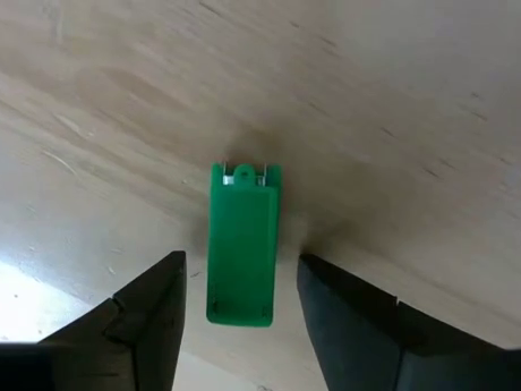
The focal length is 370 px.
### Report the longest visible dimension of the small green block.
~37 mm

### What would you say the width of the small green block is?
~15 mm

### Please tell me the depth of the small green block as seen from the camera.
~84 mm

